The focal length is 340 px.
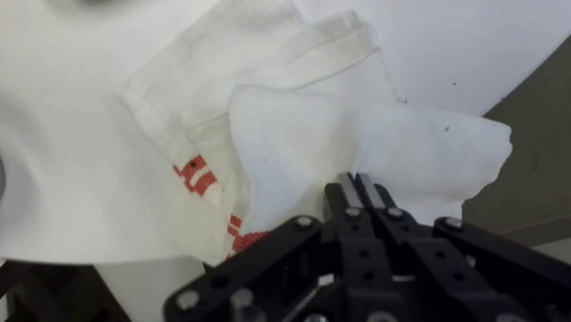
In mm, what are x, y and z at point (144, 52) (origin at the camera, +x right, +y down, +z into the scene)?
(-98, -75, 238)

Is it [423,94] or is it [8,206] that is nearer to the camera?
[423,94]

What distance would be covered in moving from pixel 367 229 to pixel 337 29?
0.14m

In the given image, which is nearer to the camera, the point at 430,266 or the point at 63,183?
the point at 430,266

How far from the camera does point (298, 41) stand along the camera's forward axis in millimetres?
217

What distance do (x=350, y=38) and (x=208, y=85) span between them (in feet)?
0.32

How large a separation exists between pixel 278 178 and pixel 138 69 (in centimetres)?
14.1

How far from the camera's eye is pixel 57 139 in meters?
0.27

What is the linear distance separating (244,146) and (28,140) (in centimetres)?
20.3

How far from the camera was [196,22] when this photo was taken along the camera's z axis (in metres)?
0.23

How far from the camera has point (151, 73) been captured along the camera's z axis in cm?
23.9

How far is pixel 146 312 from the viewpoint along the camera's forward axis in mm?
725

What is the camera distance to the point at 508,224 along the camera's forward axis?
3.626ft

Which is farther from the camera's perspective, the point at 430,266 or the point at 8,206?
the point at 8,206

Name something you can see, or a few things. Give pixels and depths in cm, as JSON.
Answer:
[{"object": "red marking", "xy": [205, 183], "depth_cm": 25.0}]

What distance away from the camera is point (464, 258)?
3.77 inches

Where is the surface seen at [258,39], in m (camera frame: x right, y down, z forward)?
(-0.018, -0.078, 0.221)

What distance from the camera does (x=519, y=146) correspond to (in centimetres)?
103.2
